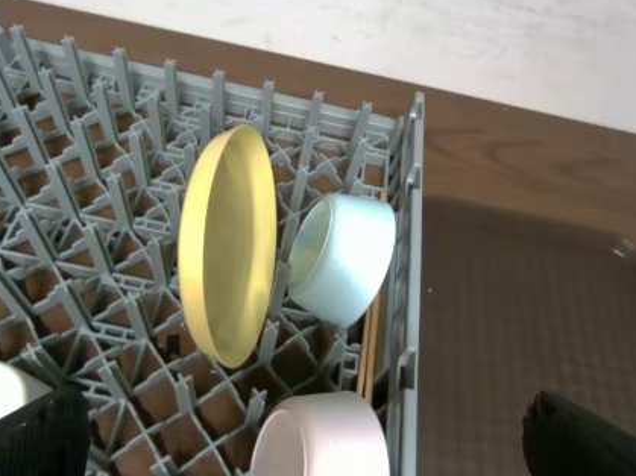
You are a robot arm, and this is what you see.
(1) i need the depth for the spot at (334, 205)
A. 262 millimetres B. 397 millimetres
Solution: B. 397 millimetres
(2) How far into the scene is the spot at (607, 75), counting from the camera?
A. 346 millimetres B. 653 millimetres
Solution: B. 653 millimetres
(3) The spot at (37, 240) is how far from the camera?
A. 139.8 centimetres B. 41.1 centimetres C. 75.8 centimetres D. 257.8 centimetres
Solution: B. 41.1 centimetres
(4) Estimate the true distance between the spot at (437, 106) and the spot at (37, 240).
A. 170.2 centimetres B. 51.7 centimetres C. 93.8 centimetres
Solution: B. 51.7 centimetres
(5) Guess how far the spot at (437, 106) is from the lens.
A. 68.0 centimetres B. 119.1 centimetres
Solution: A. 68.0 centimetres
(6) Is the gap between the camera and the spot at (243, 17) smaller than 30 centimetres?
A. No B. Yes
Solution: A. No
